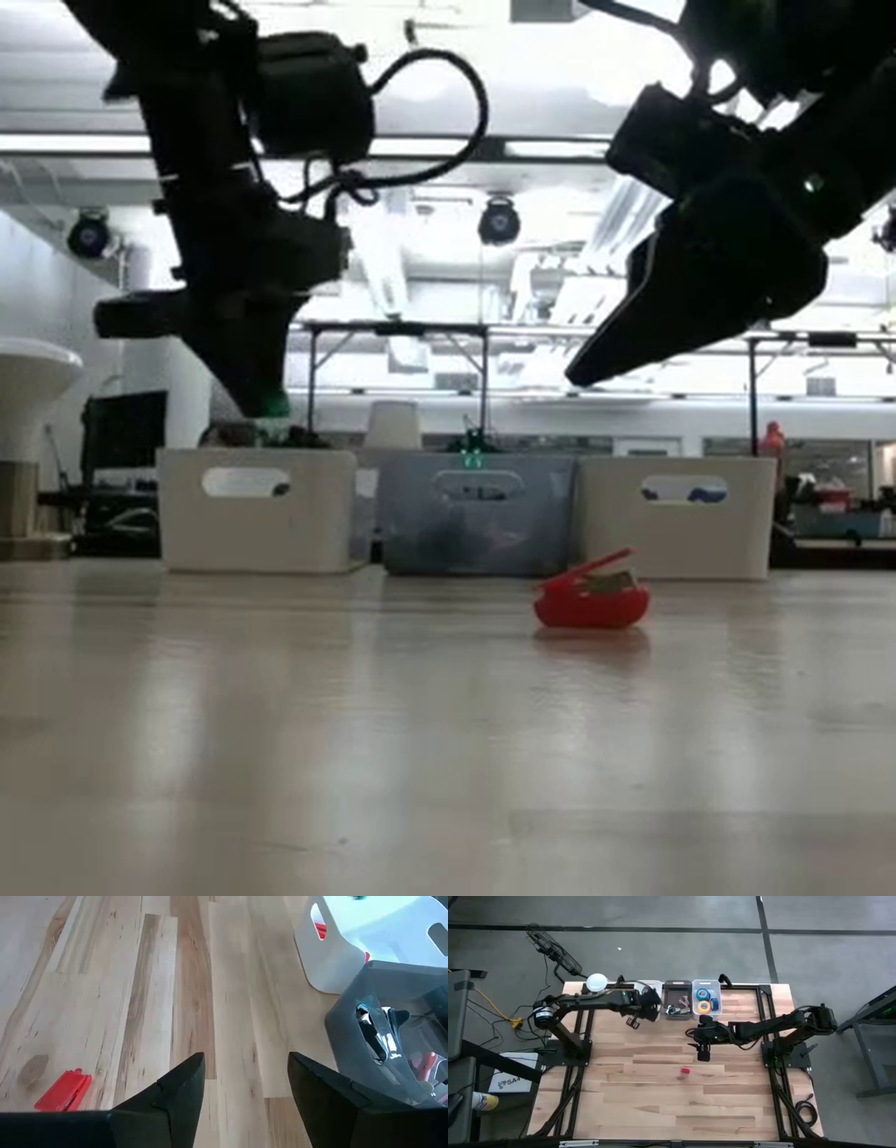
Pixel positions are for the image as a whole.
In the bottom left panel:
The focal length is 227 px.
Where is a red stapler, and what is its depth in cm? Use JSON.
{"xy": [63, 1090], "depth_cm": 16.5}
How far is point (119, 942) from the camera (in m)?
0.27
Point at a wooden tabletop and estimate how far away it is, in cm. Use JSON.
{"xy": [141, 988], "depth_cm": 24.5}
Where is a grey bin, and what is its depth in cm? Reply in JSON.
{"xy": [392, 1046], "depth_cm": 17.8}
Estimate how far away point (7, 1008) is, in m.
0.20
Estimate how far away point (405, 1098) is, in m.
0.17
